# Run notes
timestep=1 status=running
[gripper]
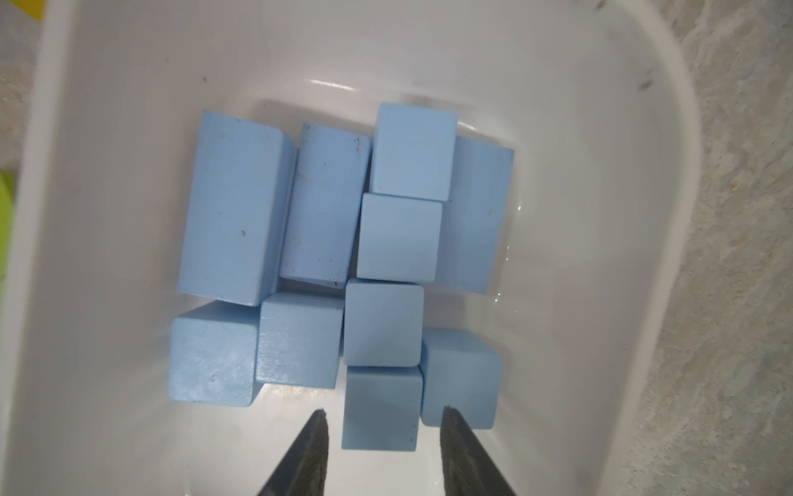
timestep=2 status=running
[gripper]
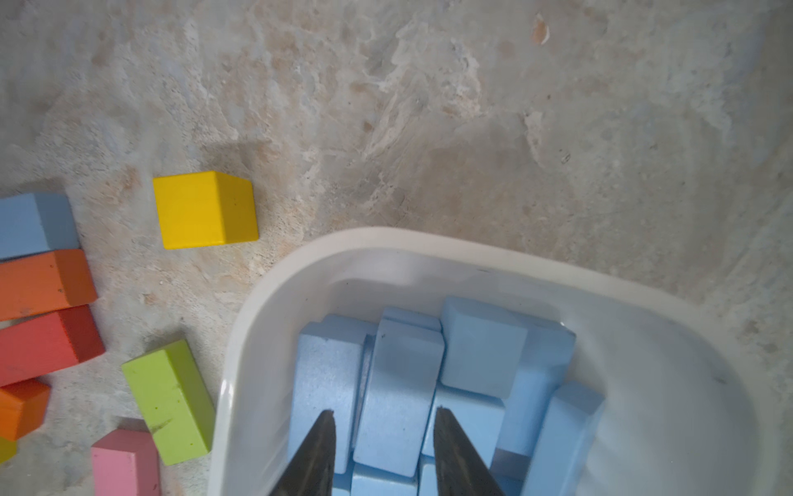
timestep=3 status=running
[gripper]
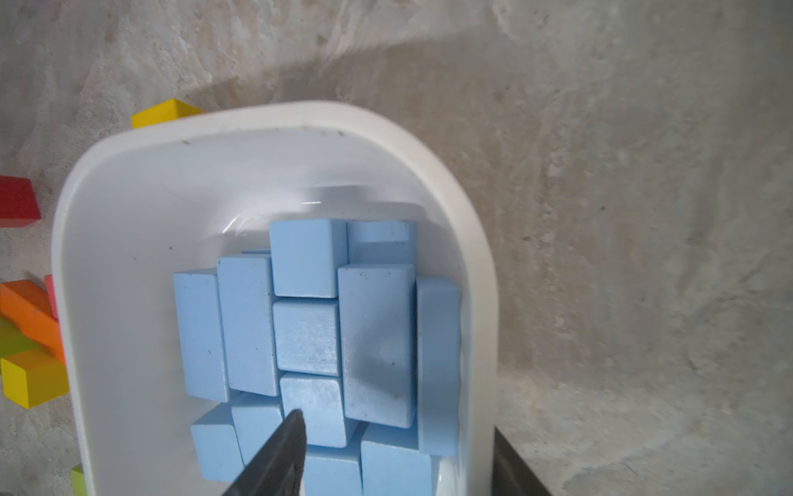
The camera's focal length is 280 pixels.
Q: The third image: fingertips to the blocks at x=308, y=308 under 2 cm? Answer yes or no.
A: no
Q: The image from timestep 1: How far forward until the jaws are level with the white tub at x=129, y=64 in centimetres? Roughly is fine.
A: 3 cm
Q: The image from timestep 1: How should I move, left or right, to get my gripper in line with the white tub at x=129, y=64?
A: left
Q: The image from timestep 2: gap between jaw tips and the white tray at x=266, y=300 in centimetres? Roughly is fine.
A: 6 cm
